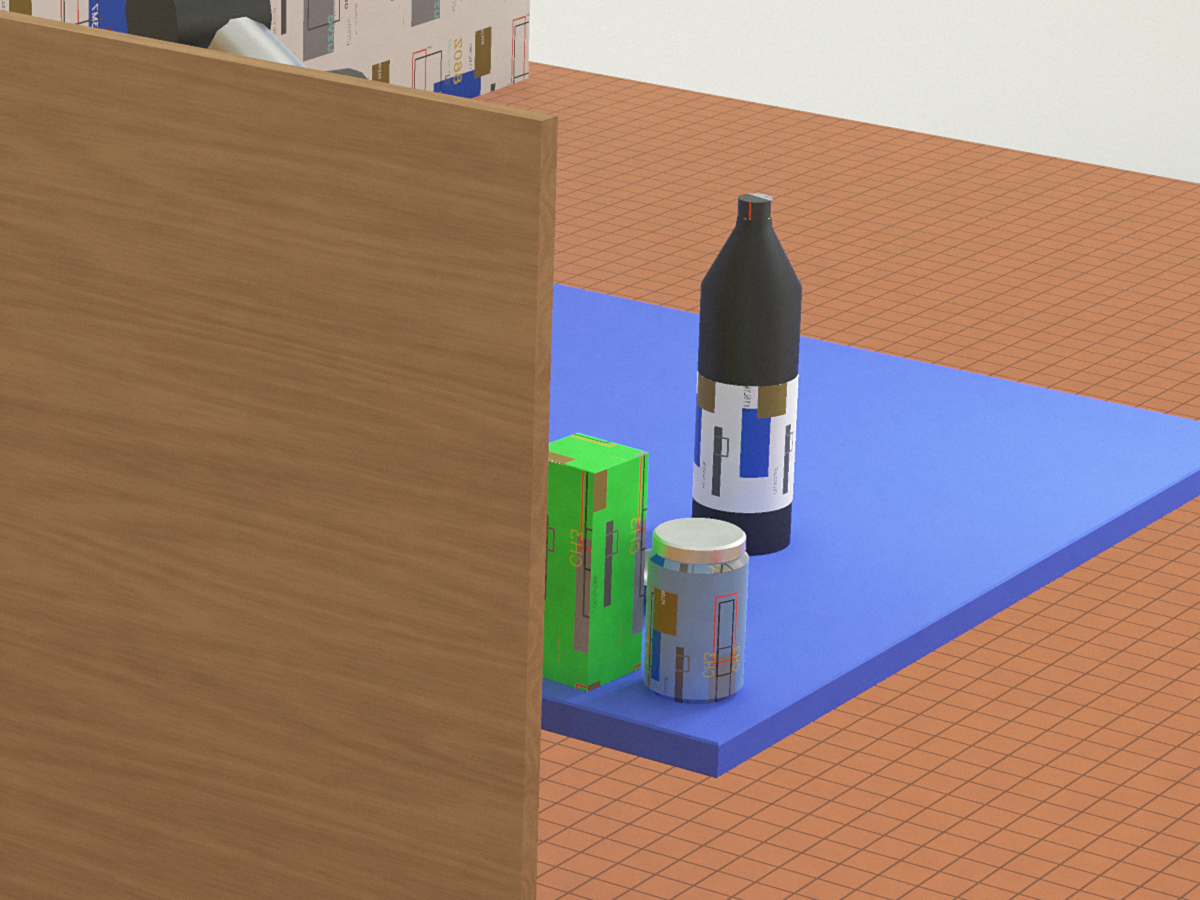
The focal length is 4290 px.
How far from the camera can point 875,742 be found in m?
5.537

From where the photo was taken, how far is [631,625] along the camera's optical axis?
11.313ft

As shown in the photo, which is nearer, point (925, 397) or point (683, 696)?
point (683, 696)

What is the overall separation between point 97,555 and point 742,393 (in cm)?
68.2

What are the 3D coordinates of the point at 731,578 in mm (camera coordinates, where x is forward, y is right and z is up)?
(3374, 103, -101)

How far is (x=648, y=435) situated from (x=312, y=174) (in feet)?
3.459

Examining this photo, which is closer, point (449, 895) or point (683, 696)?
point (449, 895)

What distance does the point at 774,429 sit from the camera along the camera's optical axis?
12.162 feet

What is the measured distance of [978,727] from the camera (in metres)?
5.597

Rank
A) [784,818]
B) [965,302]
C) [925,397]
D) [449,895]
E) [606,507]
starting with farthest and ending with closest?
1. [965,302]
2. [784,818]
3. [925,397]
4. [606,507]
5. [449,895]

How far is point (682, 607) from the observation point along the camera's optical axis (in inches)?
132.82

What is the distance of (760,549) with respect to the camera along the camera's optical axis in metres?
3.738

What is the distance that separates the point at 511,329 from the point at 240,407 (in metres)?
0.259

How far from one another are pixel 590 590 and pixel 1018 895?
1.824 m

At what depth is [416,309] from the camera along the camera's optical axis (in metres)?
3.019

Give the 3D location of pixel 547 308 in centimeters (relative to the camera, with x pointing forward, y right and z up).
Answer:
(297.2, -3.6, 9.8)

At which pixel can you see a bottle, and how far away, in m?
(748, 383), 3.687 m

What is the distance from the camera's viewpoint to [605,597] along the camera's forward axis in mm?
3411
